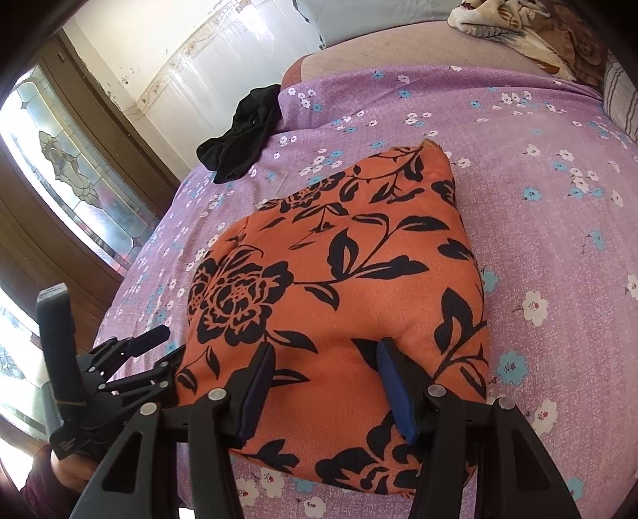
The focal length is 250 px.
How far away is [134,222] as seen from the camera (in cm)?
91.9

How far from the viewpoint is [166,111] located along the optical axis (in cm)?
82.1

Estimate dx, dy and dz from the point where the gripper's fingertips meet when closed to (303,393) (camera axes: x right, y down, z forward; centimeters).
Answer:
(-1.0, 1.5, -2.4)

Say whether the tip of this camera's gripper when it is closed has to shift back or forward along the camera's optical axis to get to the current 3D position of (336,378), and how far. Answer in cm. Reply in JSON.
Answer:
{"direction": "back", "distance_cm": 2.3}

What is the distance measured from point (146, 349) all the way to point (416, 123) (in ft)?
1.696

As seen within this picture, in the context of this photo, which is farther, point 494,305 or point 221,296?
point 221,296

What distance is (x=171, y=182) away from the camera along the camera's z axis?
3.549 ft

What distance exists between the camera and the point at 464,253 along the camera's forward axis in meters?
0.119

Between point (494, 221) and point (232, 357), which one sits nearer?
point (232, 357)

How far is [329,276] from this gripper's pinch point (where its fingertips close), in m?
0.042

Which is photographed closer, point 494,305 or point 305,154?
point 494,305

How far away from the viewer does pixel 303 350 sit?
120 millimetres

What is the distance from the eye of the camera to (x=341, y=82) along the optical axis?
42.1 cm

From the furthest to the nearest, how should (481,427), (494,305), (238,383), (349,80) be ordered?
(349,80) → (494,305) → (238,383) → (481,427)

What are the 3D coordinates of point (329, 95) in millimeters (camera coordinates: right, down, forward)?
(14, -437, 456)

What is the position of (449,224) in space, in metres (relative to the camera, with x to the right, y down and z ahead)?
(0.078, -0.035, 0.136)

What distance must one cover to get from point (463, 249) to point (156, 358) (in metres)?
0.358

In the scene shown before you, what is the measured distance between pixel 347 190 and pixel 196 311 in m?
0.163

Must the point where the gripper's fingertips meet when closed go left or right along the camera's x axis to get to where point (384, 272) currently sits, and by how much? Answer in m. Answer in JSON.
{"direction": "right", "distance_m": 0.031}

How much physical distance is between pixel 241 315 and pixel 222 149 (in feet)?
1.988

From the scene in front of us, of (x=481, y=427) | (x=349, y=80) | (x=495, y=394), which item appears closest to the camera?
(x=481, y=427)

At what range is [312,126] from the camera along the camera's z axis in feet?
1.750

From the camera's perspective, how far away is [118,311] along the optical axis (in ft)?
1.508

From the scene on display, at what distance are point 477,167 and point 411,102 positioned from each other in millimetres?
276

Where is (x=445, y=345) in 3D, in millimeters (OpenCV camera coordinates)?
(53, 28, 96)

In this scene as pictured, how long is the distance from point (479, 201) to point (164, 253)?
0.609m

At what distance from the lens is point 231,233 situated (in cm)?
24.4
